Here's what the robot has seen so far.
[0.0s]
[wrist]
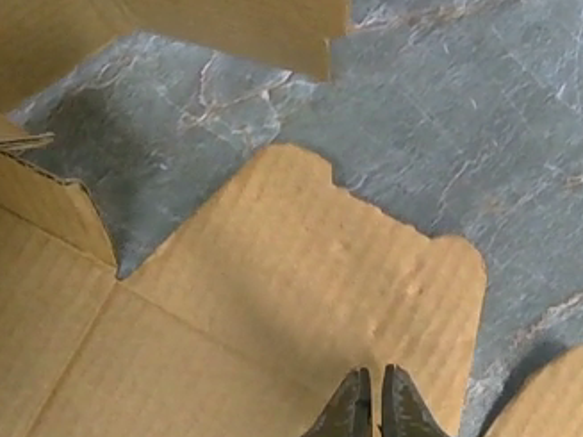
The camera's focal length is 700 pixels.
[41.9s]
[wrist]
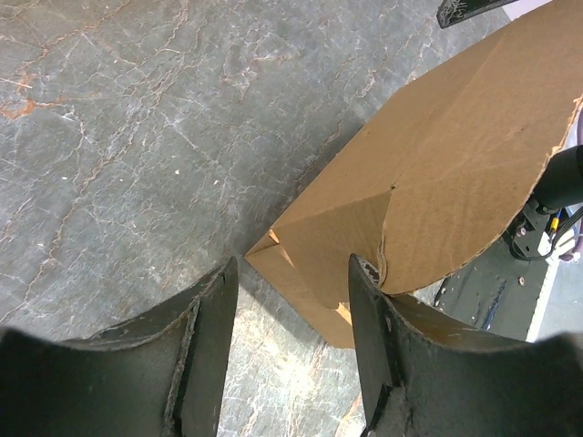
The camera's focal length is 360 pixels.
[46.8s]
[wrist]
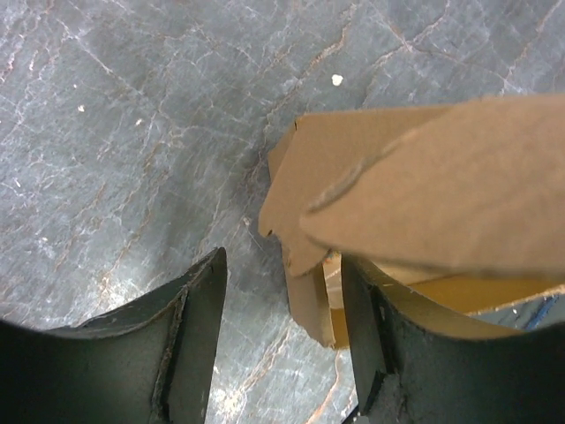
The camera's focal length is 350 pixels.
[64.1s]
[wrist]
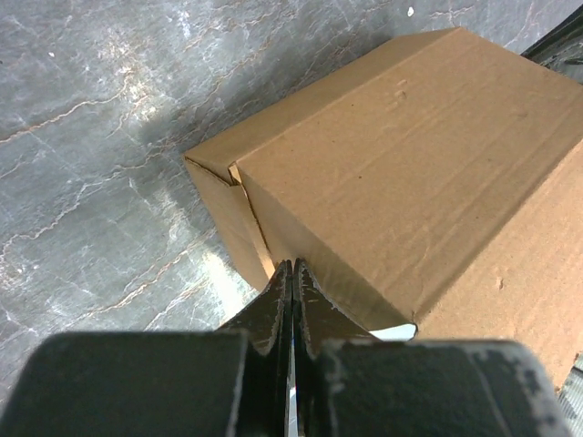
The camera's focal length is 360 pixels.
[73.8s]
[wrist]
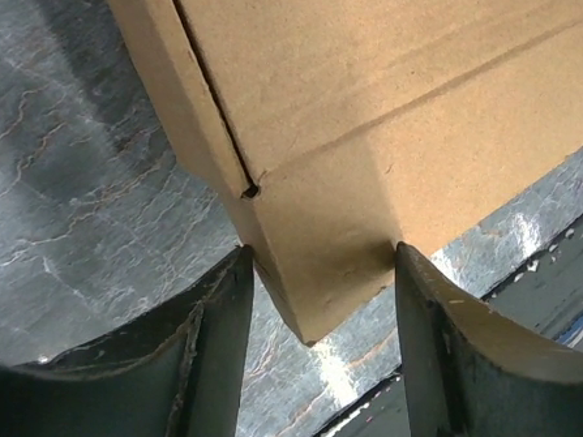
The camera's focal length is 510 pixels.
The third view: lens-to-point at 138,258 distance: 17.0 centimetres.
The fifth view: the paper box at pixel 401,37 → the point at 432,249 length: 6.5 centimetres.
